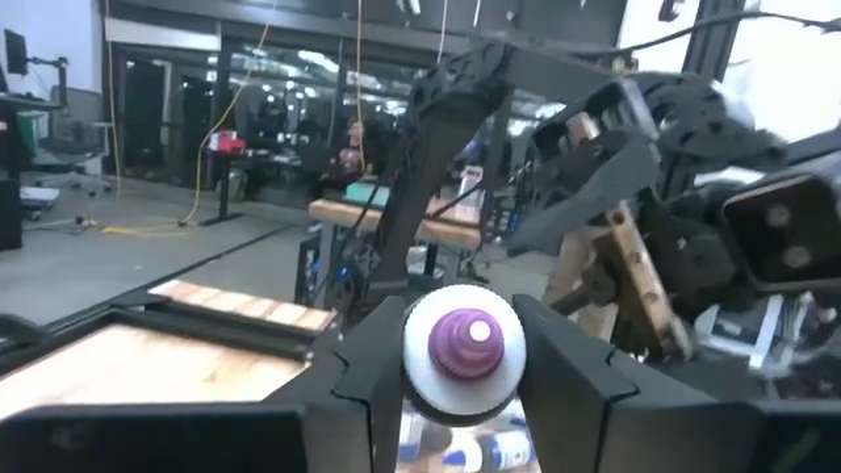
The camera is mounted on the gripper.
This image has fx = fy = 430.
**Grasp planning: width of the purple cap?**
1.5 centimeters

